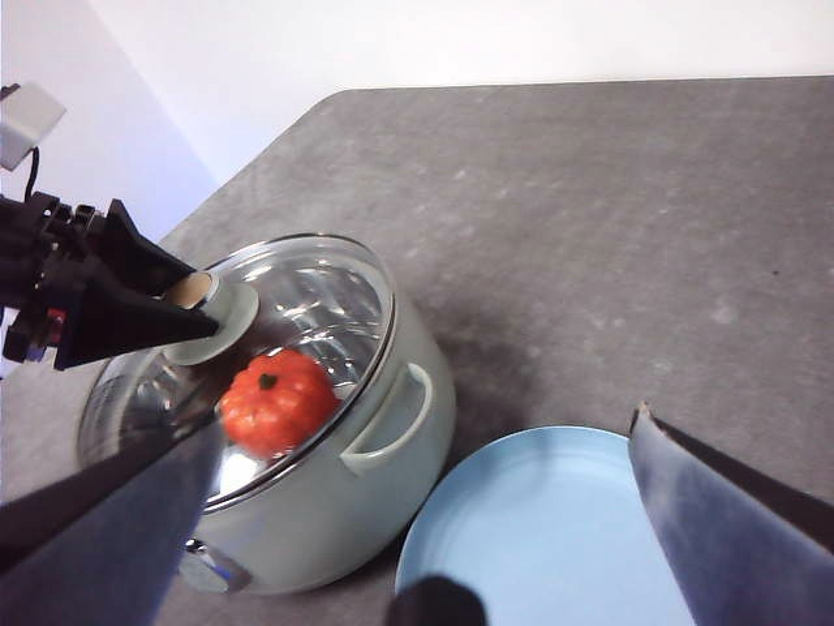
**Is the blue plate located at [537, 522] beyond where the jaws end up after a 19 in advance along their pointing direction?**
Nope

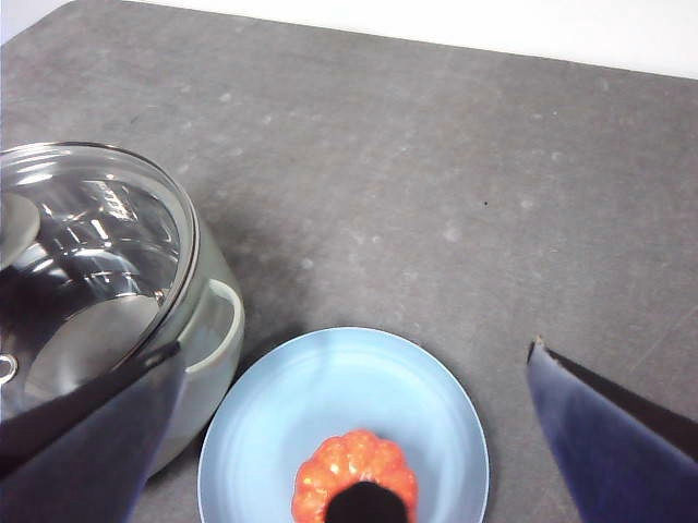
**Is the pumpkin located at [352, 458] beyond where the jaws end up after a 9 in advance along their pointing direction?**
Nope

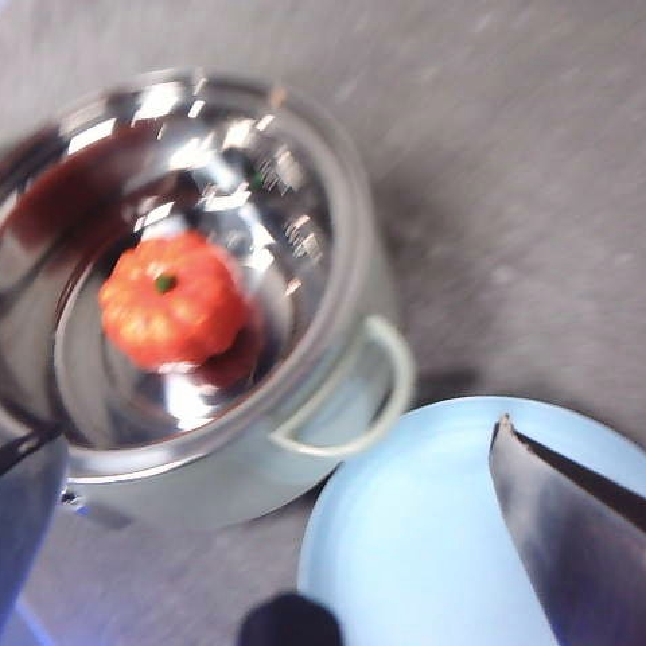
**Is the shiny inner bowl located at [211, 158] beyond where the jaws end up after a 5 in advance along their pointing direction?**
Yep

